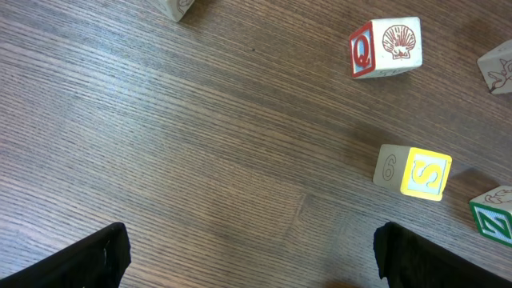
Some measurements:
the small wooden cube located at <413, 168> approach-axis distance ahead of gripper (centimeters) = 6.4
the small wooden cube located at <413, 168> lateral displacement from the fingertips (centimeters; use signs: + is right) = +9.6
